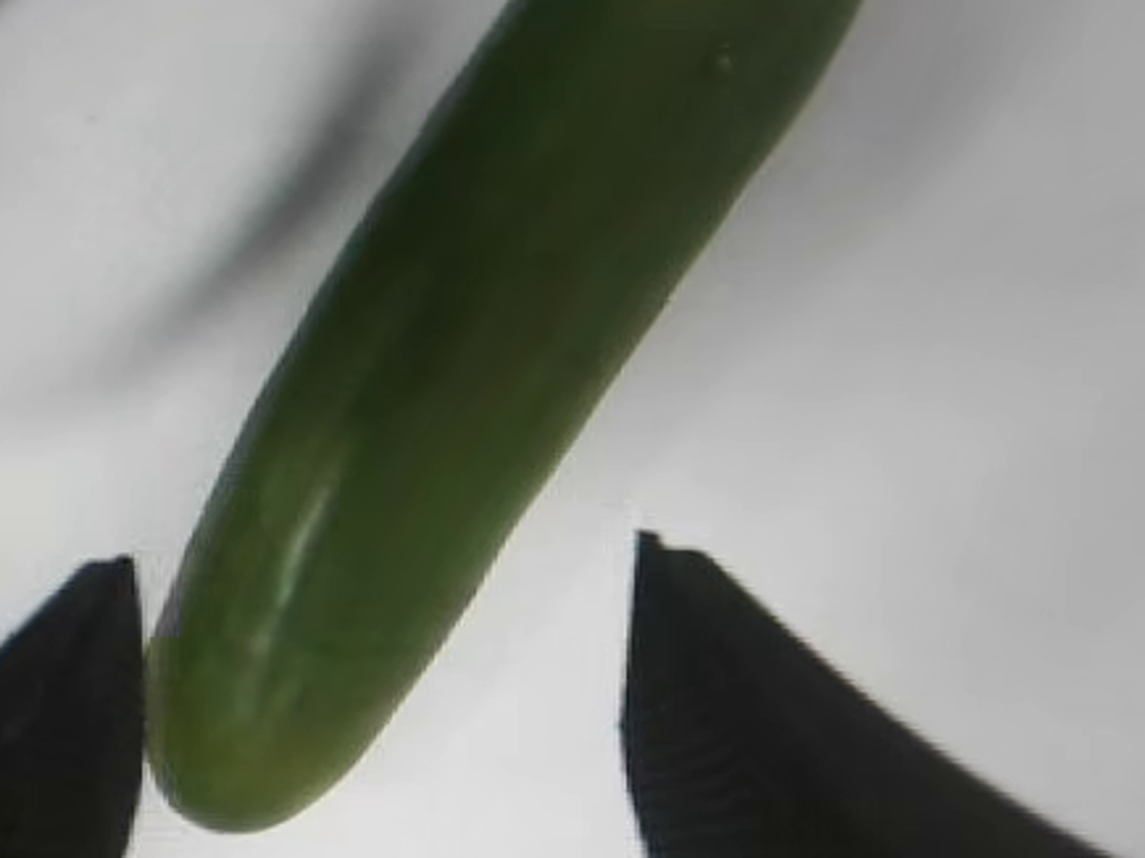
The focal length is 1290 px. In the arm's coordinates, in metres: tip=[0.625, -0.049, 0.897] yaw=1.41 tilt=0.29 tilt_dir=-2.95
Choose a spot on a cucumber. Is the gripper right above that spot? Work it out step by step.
Cucumber: pixel (593, 143)
Where the gripper would land: (420, 503)
Error right in the image ≈ 0.023 m
Error up in the image ≈ 0.048 m
Image right, in the arm's axes = (cos(yaw), sin(yaw)) = (cos(1.41), sin(1.41)) = (0.160, 0.987)
Image up, in the arm's axes = (-sin(yaw), cos(yaw)) = (-0.987, 0.160)
Move = error right × image right + error up × image up = 0.023 × (0.160, 0.987) + 0.048 × (-0.987, 0.160) = (-0.044, 0.030) m
New position = tip + move = (0.625, -0.049) + (-0.044, 0.030) = (0.581, -0.019) m
Distance to move = √((-0.044)² + 0.030²) = 0.053 m
Lined up (within 0.02 m)? 0.053 ≥ 0.02, so no
